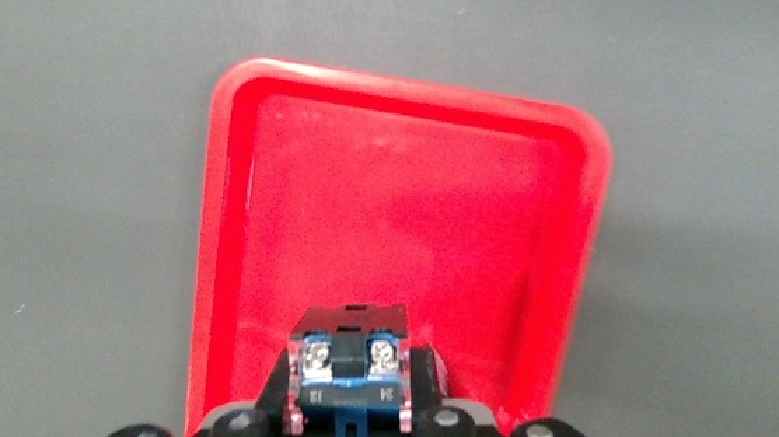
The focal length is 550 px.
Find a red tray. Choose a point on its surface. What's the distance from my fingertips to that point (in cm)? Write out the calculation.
Where the fingertips would meet: at (358, 403), depth ≈ 16.4 cm
Red tray: at (449, 202), depth ≈ 39.0 cm
Forward = object depth - fingertip depth = 39.0 - 16.4 = 22.6 cm
Right of the fingertips ≈ 5.1 cm
Down from the fingertips ≈ -5.9 cm
Total distance = √(forward² + right² + down²) = √(22.6² + 5.1² + (-5.9)²) = 23.9 cm
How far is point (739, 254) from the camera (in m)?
0.382
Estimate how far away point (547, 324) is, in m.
0.381
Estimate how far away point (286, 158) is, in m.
0.392
